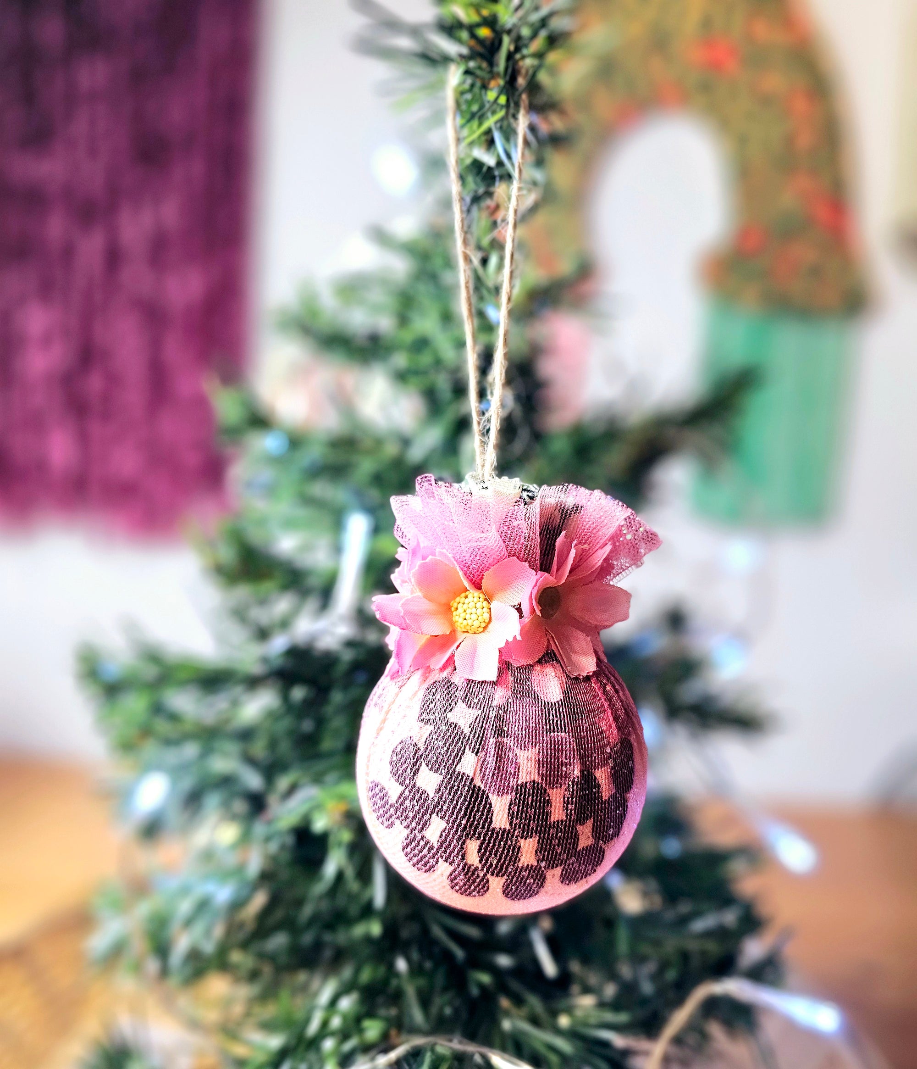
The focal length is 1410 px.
Before I go further, how long is the pink ball ornament located at column 505, row 697 in mm? 114
Before I go further, how long is the jute string located at column 468, row 292 in mm? 113
How wide is the pink ball ornament located at column 505, row 697, so I know how far to open the claw in mm? 69
Edge to edge, how wide is the pink flower petal located at column 598, row 604 in mm? 12
Can you tell how far the jute string located at column 468, row 292 is from the camera in mm? 389
